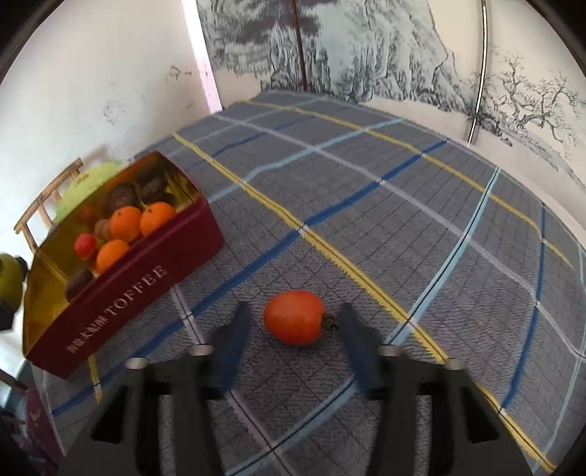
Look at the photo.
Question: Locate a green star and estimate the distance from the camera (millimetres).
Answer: I don't see the green star anywhere in the frame.

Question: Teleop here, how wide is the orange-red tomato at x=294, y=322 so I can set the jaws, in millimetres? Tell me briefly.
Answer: Just about 32 millimeters.

